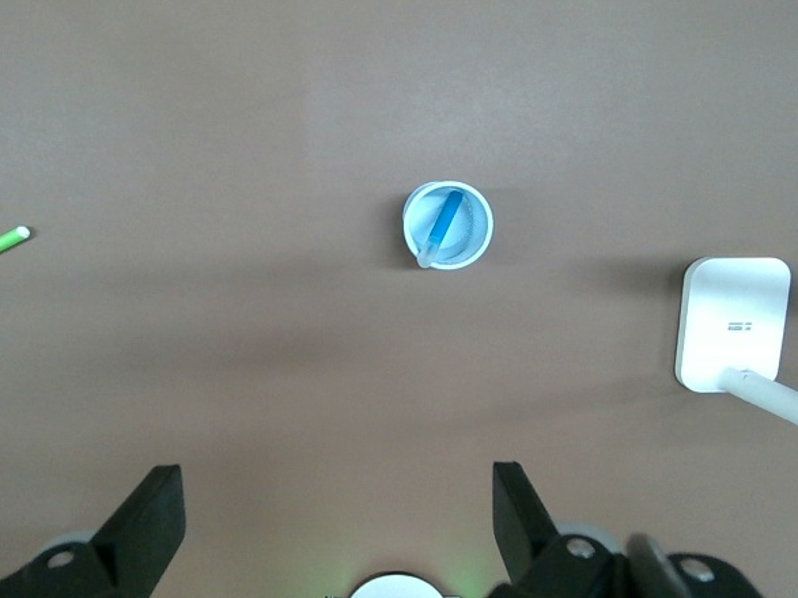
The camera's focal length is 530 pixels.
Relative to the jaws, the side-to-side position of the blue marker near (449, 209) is 0.097 m to the right.
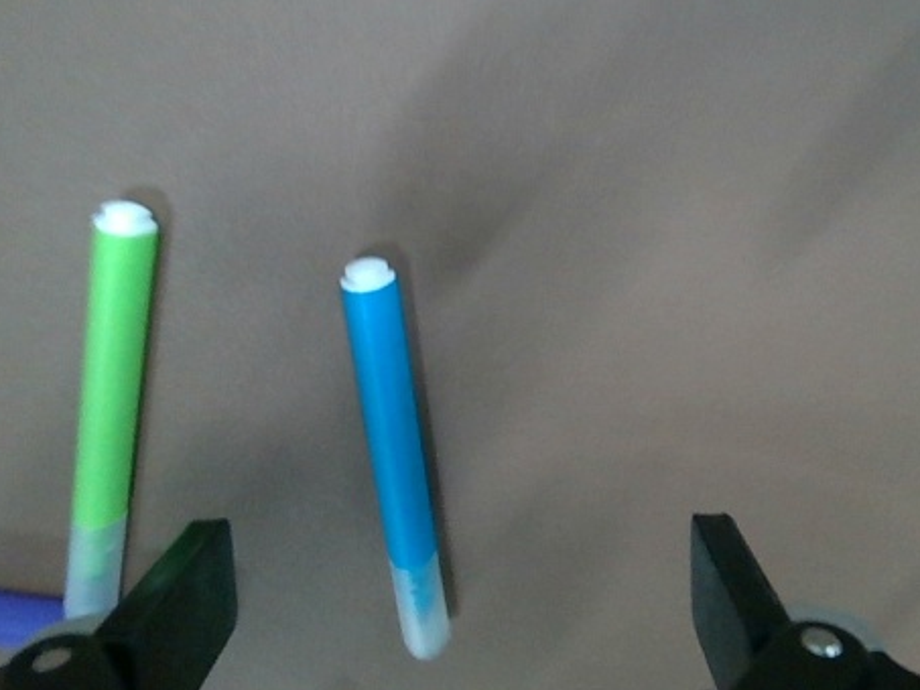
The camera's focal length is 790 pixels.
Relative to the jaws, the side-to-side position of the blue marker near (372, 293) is 0.025 m to the left.
